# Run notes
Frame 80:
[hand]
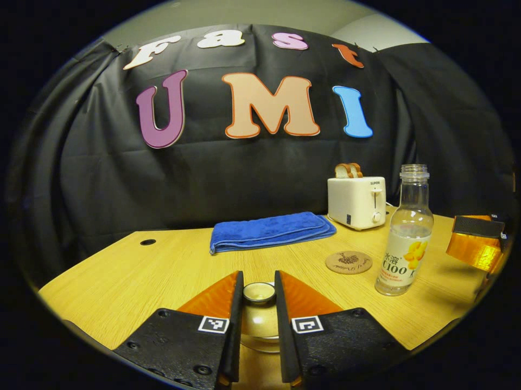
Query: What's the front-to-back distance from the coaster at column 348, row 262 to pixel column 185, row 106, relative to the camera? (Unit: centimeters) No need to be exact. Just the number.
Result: 27
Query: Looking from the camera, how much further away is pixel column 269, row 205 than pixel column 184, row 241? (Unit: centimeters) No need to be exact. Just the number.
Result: 14
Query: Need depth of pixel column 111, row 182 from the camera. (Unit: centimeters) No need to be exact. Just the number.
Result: 51
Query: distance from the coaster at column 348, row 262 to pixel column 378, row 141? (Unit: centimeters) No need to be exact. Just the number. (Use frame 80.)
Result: 65
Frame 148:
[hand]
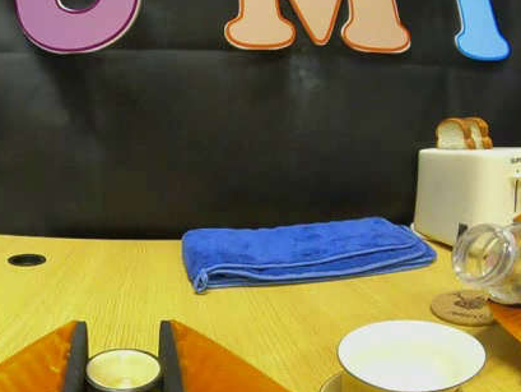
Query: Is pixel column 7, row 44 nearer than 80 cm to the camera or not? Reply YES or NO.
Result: YES
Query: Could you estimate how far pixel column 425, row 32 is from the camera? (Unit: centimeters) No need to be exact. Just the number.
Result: 68
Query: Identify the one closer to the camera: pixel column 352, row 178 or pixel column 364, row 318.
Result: pixel column 364, row 318
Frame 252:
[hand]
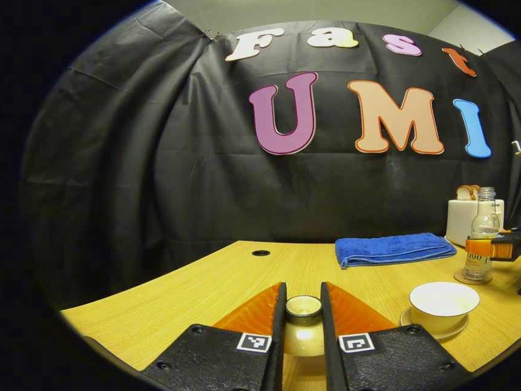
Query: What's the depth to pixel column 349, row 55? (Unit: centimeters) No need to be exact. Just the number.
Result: 56
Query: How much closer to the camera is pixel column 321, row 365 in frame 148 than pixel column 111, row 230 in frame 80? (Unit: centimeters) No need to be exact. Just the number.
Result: 23
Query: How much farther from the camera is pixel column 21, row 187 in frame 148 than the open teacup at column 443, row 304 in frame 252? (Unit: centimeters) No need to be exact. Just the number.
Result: 50
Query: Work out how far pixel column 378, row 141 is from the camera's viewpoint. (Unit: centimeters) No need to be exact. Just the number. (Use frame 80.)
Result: 61
